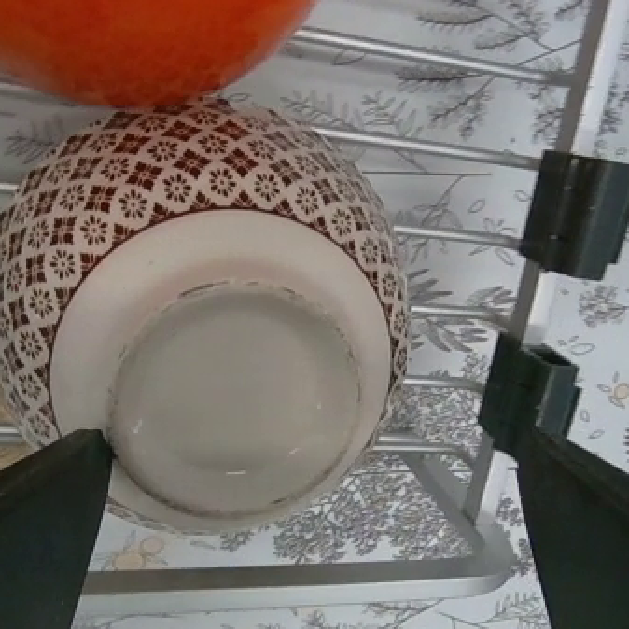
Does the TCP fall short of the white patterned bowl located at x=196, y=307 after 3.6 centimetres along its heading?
No
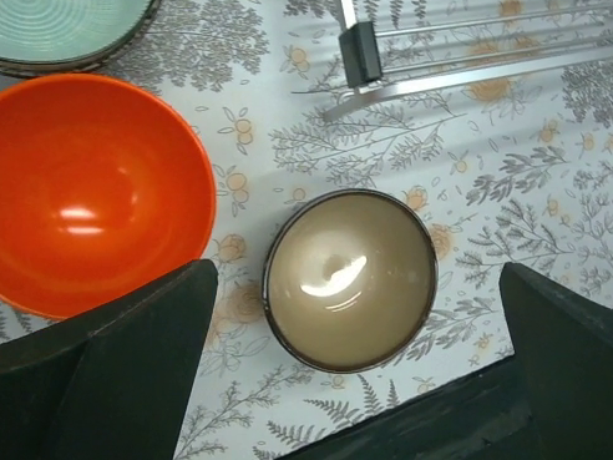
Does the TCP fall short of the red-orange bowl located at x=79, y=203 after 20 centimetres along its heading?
No
